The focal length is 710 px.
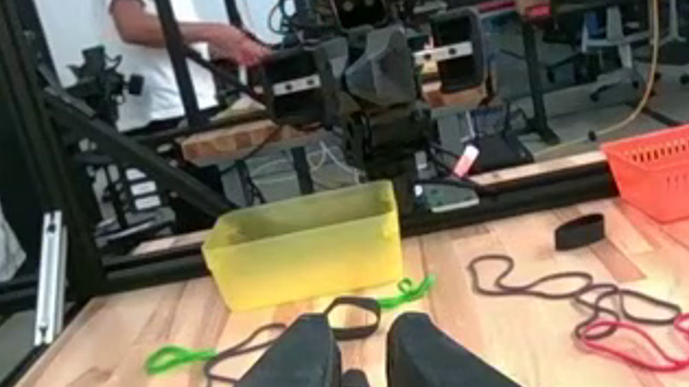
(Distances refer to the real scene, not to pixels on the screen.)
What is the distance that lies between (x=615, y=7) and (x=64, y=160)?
152.86 inches

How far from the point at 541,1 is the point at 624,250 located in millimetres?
3662

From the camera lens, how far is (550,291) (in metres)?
0.567

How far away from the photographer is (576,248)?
63.7cm

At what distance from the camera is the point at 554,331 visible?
504mm

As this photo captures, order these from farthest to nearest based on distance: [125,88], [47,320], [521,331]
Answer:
[125,88] > [47,320] > [521,331]

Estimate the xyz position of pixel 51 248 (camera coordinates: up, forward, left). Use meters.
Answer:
(-0.058, 0.741, 0.313)

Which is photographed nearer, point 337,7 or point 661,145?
point 337,7

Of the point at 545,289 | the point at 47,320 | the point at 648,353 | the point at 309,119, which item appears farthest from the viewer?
the point at 47,320

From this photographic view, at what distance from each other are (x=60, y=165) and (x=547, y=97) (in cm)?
431.9

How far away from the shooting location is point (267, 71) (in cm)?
62.2

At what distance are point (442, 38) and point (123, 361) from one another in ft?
1.251

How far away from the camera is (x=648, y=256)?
591 millimetres

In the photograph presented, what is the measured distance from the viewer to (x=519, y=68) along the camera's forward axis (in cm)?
446.1

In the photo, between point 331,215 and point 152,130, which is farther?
point 152,130

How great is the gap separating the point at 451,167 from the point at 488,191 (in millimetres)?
60

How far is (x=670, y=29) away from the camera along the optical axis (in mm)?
4194

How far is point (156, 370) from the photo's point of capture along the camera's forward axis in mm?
574

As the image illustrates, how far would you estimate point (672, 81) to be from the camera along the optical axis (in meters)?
4.477

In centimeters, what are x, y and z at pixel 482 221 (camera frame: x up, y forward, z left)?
(-3.0, 76.0, -14.4)

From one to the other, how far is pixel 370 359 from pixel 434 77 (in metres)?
0.253

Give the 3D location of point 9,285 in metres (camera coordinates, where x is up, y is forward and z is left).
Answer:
(-0.111, 0.837, 0.407)

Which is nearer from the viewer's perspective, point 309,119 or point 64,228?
point 309,119
